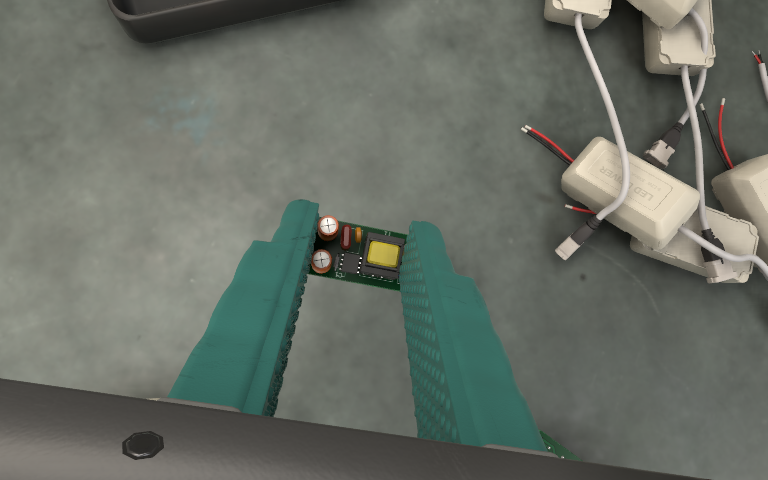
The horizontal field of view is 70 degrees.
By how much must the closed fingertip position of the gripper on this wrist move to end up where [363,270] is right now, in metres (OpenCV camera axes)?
(0.001, 0.011, 0.002)

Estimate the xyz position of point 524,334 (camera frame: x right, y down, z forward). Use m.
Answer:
(0.080, 0.054, 0.314)

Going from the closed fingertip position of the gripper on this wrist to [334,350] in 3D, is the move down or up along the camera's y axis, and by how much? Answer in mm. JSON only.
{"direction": "down", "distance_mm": 60}

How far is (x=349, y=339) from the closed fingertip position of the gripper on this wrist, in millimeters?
108

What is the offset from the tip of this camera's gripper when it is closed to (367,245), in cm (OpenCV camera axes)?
(0.3, 0.2, 0.3)

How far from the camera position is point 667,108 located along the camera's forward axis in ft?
1.136

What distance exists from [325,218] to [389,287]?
3.9 cm

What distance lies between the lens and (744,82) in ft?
1.168

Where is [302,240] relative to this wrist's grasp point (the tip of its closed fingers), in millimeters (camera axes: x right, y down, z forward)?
(-16, 0, -42)

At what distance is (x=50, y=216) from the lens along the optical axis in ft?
0.952

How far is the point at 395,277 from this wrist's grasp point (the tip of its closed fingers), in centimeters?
2.0

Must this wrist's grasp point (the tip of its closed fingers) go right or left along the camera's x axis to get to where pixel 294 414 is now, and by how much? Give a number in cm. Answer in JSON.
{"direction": "left", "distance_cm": 3.8}

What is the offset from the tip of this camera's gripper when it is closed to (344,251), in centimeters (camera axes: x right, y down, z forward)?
(-0.7, 0.4, 1.3)

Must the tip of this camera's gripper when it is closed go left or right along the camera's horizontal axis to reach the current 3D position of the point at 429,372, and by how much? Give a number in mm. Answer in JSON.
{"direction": "right", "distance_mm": 20}

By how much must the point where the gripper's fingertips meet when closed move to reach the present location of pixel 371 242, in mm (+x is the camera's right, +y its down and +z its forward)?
(4, 1, 0)

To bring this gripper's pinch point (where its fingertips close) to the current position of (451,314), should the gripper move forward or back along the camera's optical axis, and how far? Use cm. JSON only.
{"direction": "back", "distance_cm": 6.9}

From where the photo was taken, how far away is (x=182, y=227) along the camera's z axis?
0.977 feet

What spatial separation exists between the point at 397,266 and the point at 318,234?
35 millimetres

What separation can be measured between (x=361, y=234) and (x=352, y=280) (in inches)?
0.75

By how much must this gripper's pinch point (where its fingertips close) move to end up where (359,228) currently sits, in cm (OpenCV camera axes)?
(-0.1, -0.5, 0.9)
